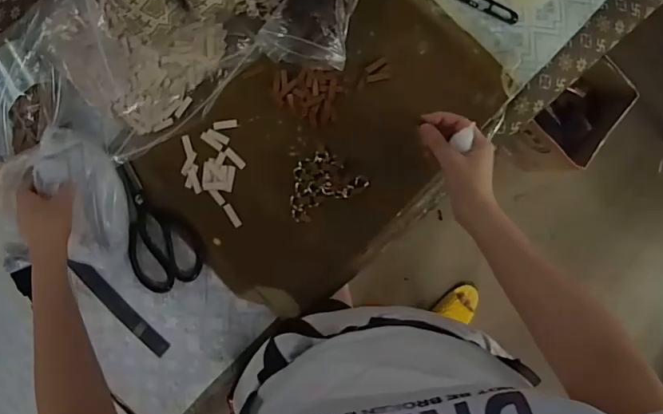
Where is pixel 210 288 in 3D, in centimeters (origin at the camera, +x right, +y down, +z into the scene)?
(-15.9, 10.8, 62.9)

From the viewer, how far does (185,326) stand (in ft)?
2.070

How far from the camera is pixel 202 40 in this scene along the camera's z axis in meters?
0.602

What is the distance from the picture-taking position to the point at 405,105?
1.968 ft

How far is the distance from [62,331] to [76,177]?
21.8 cm

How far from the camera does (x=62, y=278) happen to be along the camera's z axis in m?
0.468

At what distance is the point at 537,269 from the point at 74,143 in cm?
57.0

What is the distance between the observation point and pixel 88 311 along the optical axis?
64.2cm

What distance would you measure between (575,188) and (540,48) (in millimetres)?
881

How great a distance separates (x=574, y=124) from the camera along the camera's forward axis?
115.0 cm

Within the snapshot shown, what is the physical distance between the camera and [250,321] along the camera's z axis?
0.627 m

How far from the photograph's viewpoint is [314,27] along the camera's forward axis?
0.577 m

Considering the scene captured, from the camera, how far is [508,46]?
59.9 cm

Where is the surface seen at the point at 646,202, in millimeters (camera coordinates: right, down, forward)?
(1029, 4, 1381)

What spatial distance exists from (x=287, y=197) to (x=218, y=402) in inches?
12.20

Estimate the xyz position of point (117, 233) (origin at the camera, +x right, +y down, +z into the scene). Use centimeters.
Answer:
(-27.5, 3.8, 59.1)
